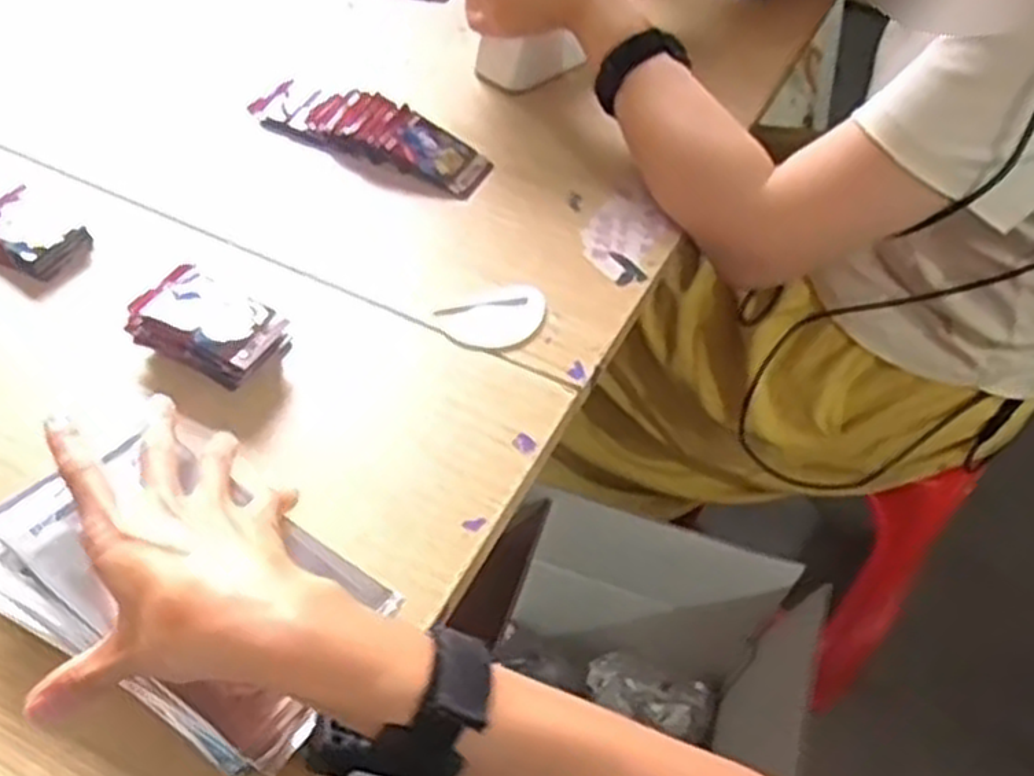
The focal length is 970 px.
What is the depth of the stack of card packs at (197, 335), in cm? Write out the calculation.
Endpoints: (142, 293), (268, 359)
Physical size ≈ 8.6 cm
Size in pixels = √((268 − 142)² + (359 − 293)²) = 142 px
Depth = focal length × physical size / size in pixels = 970 × 8.6 / 142 = 58.7 cm
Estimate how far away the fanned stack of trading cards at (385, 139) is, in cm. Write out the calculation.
Endpoints: (269, 91), (489, 173)
Physical size ≈ 17.7 cm
Size in pixels = √((489 − 269)² + (173 − 91)²) = 235 px
Depth = focal length × physical size / size in pixels = 970 × 17.7 / 235 = 73.1 cm
